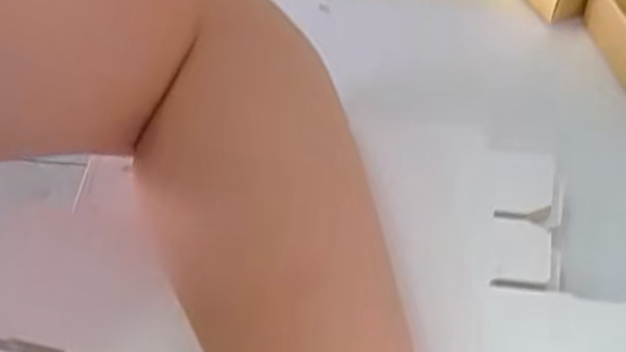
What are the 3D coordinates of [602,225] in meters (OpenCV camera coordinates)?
(0.125, 0.022, 0.314)

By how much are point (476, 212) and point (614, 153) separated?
0.075 m

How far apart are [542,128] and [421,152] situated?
5.3cm

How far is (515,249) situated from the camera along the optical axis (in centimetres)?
28.8

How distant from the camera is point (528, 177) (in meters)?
0.300

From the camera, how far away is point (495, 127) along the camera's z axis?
0.314 m

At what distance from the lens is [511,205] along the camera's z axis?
0.298 metres

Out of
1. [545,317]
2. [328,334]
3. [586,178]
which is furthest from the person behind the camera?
[586,178]

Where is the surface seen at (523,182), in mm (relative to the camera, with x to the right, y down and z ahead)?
(86, 3, 300)

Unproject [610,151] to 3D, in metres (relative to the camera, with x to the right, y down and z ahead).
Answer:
(0.133, -0.011, 0.322)

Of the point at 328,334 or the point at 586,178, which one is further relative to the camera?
the point at 586,178

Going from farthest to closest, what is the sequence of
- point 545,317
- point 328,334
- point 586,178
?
1. point 586,178
2. point 545,317
3. point 328,334

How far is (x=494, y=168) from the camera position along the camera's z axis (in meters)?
0.306

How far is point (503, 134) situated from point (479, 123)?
0.038ft

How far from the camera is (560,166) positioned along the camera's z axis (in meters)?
0.306

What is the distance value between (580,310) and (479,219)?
0.053 metres

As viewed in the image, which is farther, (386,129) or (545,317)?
(386,129)

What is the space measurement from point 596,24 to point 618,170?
0.087 meters

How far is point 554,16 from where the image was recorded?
14.93 inches

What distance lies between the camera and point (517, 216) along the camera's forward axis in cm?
29.7

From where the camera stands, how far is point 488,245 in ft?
0.960
